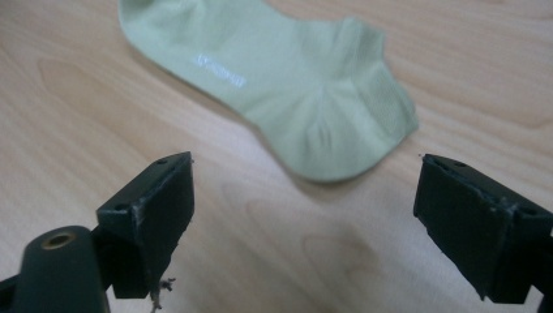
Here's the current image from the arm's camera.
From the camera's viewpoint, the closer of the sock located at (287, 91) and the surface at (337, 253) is the surface at (337, 253).
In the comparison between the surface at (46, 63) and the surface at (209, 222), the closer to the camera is the surface at (209, 222).
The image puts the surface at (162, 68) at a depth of 0.177 meters.
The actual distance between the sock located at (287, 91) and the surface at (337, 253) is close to 0.092 meters.
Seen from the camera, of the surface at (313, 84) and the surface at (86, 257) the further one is the surface at (313, 84).
